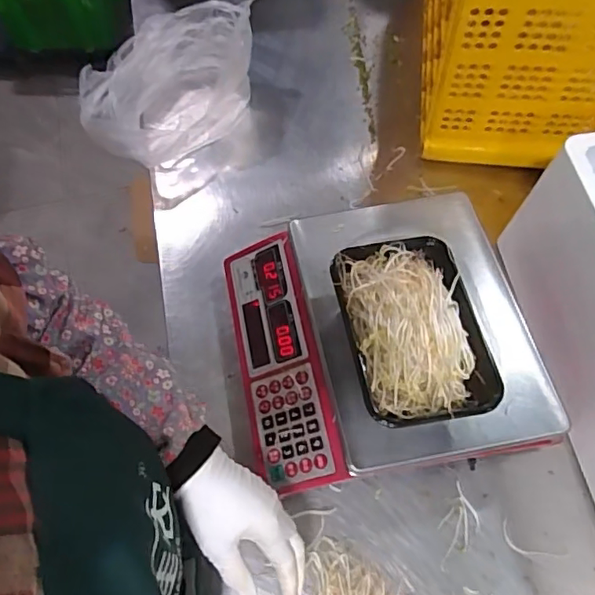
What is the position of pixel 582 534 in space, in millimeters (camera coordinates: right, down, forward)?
(302, 253, 606)

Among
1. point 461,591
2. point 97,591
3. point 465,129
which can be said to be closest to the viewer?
point 97,591

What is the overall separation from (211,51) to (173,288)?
40.6cm

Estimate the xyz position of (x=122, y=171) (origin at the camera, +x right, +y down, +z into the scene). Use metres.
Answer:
(-0.568, -0.410, 1.696)

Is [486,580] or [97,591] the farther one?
[486,580]

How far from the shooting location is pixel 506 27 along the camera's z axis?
2.083 feet

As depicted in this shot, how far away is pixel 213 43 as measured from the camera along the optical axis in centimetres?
83.7

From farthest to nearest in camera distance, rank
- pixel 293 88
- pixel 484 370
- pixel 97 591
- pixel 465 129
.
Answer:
pixel 293 88, pixel 465 129, pixel 484 370, pixel 97 591

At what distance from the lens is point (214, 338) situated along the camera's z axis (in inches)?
27.16

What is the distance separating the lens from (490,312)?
607 millimetres

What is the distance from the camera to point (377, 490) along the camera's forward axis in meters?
0.616

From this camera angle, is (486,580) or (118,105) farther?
(118,105)

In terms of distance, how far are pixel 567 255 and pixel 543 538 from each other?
304 mm

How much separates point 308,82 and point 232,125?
158mm

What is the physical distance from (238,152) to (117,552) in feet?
2.207

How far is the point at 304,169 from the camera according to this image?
0.809m

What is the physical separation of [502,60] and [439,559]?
22.94 inches

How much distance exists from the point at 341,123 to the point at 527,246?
1.172 ft

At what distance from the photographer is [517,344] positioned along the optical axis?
59.6 cm

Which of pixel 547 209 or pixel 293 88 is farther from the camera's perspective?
pixel 293 88

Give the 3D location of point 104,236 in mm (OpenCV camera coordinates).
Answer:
(-660, -209, 1778)

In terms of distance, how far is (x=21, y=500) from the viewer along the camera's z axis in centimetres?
26.1

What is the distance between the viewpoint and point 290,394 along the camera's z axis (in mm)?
596
